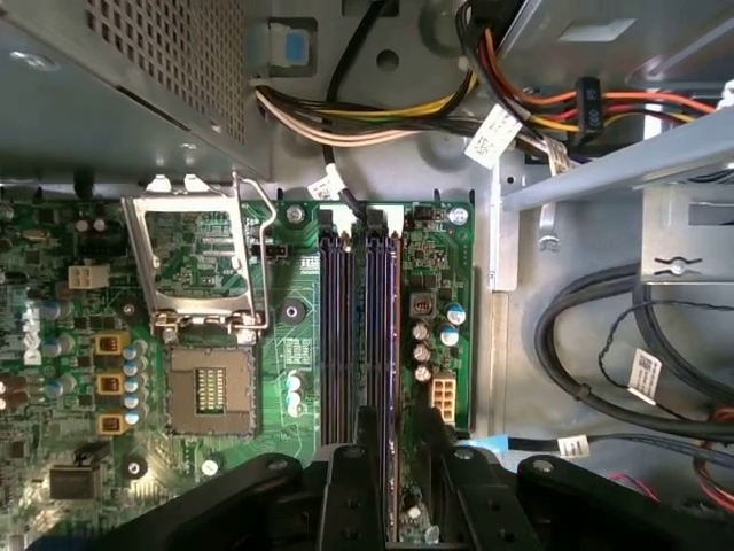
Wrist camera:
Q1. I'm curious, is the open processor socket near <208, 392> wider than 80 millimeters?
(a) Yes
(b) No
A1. (b) No

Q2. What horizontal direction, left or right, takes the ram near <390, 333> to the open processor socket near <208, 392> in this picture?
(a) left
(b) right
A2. (a) left

